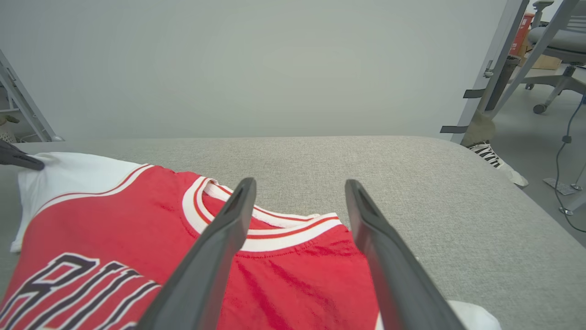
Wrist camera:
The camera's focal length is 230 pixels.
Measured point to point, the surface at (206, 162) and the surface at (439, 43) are 0.514 metres apart.
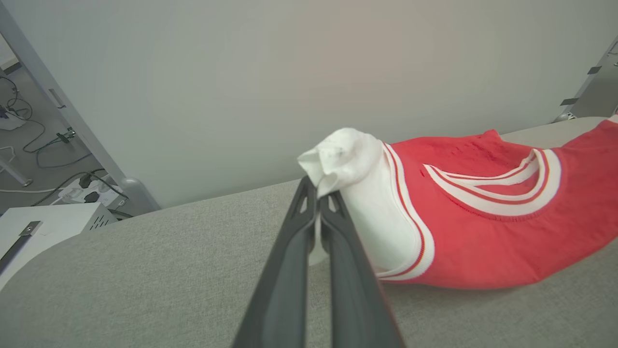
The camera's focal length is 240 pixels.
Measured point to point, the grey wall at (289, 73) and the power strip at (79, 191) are 0.858 metres apart.
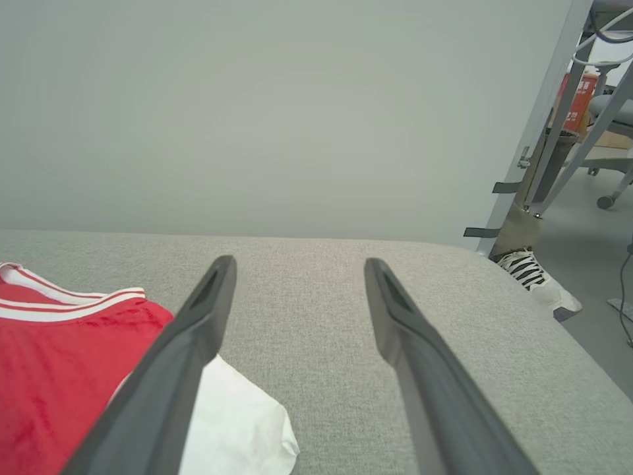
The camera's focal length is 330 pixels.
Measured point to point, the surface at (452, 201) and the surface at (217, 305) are 0.598 metres apart.
